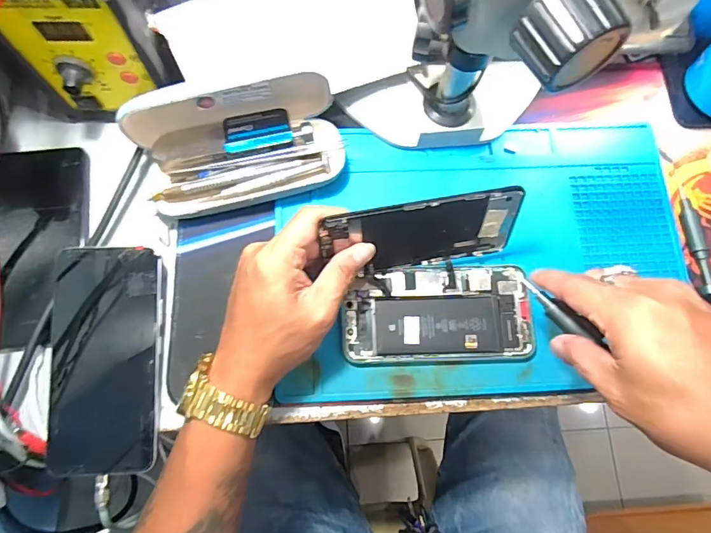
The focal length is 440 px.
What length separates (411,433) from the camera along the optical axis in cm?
99.2

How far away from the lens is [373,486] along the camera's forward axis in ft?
3.178

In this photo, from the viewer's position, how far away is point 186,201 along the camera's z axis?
367 mm

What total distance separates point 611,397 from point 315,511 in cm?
38.6

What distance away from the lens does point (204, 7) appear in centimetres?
33.8

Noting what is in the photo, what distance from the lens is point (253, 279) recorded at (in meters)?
0.284

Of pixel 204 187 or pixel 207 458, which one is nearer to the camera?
pixel 207 458

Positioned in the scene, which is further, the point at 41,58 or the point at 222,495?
the point at 41,58

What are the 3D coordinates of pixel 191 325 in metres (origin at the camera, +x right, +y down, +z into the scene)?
(-0.131, 0.047, 0.352)

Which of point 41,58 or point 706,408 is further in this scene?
point 41,58

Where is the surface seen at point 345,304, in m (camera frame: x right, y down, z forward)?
(-0.008, 0.030, 0.348)

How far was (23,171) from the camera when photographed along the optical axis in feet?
1.218

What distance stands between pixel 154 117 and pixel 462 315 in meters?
0.286

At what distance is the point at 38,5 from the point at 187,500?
32.7 centimetres

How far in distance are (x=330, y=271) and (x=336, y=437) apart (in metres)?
0.760

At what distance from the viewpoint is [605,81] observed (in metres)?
0.416

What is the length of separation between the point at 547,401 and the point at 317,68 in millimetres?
331

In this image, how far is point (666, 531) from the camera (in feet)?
2.912

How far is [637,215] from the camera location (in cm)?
38.2

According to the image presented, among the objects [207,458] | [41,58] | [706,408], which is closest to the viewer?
[706,408]

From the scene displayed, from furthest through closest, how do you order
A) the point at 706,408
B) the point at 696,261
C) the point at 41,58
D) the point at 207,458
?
1. the point at 696,261
2. the point at 41,58
3. the point at 207,458
4. the point at 706,408

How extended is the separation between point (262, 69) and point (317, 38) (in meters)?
0.052

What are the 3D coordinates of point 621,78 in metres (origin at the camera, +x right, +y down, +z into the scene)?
(0.250, -0.177, 0.416)
